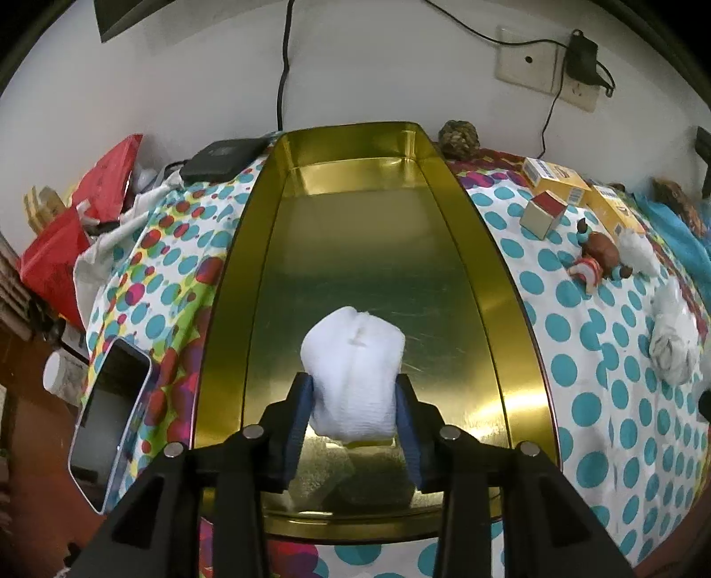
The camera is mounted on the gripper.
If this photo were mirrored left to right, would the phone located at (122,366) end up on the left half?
No
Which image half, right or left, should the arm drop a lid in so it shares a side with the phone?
Left
